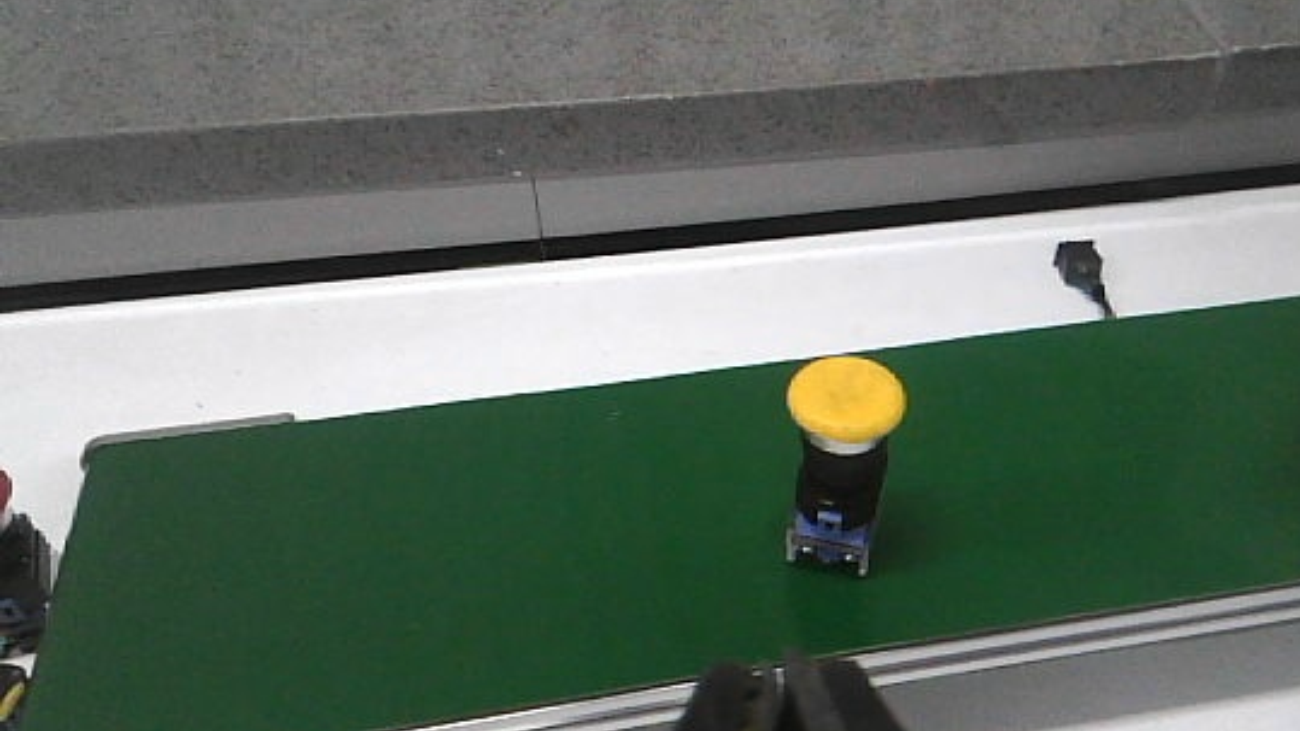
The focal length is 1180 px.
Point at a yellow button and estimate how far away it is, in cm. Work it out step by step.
Location: (845, 399)
Edges: (787, 400), (905, 400)
Size in the image = 905 - 787 = 118 px
True size: about 3.6 cm
Distance from the camera = focal length * true size / size in the image = 1180 * 3.6 / 118 = 36.0 cm
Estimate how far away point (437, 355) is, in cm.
59.5
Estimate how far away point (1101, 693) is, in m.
0.468
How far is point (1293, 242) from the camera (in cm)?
67.3
